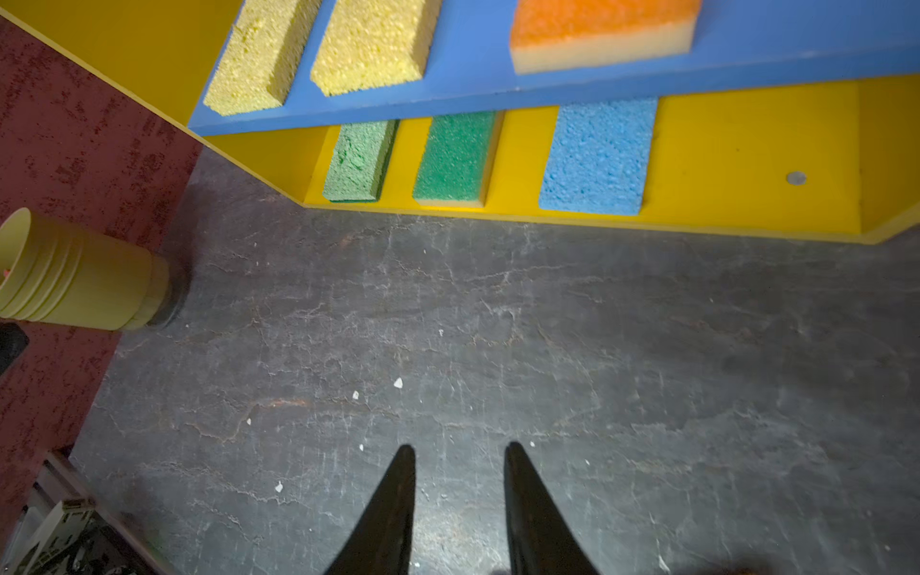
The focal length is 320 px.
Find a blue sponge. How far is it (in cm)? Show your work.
Position in the image: (602, 138)
Endpoints: (552, 146), (647, 161)
Size in pixels = sqrt((647 - 552)^2 + (161 - 146)^2) = 96 px
Actual size ≈ 7.3 cm
Distance = focal length * actual size / size in pixels = 320 * 7.3 / 96 = 24.3 cm
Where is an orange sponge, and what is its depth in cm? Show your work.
Position in the image: (567, 34)
Endpoints: (511, 37), (692, 37)
Size in pixels = 692 - 511 = 181 px
Actual size ≈ 7.0 cm
Distance = focal length * actual size / size in pixels = 320 * 7.0 / 181 = 12.4 cm
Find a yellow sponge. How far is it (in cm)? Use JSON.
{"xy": [375, 46], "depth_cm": 18.5}
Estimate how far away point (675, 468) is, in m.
0.208
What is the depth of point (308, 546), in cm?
28.8
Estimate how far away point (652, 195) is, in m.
0.246
